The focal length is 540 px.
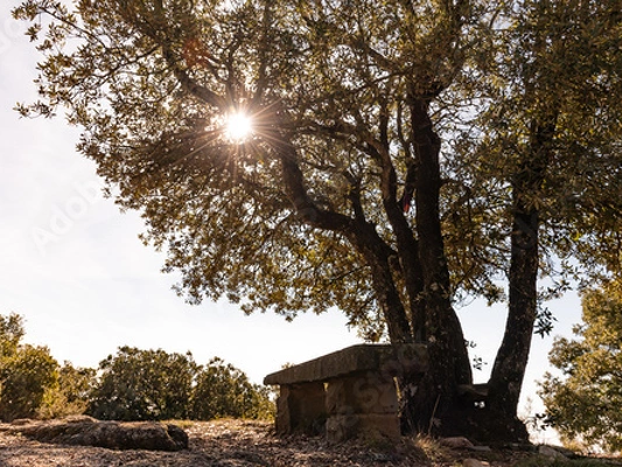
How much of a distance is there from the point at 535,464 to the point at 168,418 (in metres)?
11.0

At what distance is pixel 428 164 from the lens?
9.59 meters

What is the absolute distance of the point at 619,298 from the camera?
39.1ft

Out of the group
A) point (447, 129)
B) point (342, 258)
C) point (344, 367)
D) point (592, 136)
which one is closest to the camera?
point (344, 367)

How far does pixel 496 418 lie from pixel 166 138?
23.1ft

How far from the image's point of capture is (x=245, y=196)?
11.7 metres

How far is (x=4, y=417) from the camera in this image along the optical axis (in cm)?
1185

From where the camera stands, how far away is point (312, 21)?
26.8ft

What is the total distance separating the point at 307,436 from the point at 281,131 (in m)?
4.92

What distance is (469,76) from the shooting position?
7990 millimetres

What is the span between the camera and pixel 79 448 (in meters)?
5.34

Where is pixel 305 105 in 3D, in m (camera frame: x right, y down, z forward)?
(-0.09, -1.98, 8.33)

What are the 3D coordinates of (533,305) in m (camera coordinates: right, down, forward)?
(3.59, 1.16, 8.70)

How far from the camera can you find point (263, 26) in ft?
27.0

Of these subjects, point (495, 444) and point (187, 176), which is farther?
point (187, 176)

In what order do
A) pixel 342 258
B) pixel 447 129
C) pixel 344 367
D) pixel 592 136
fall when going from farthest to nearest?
pixel 342 258
pixel 447 129
pixel 592 136
pixel 344 367

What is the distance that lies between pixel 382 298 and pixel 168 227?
5413 mm

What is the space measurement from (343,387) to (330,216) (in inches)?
168

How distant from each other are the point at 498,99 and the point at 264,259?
22.3ft

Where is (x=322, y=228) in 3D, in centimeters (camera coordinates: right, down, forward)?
(23, -10, 1045)

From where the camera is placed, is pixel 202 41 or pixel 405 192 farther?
pixel 405 192

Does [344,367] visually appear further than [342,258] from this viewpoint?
No

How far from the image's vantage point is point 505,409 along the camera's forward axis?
27.1 ft
